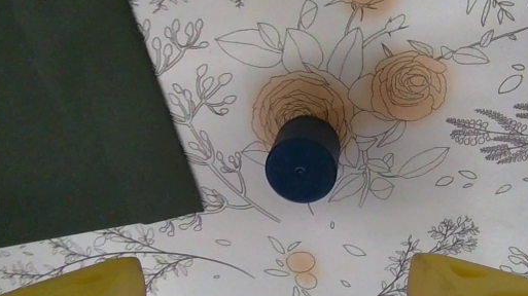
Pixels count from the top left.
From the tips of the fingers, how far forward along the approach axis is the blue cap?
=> 4.8 cm
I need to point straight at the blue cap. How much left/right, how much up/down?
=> 0.9 cm right and 0.3 cm up
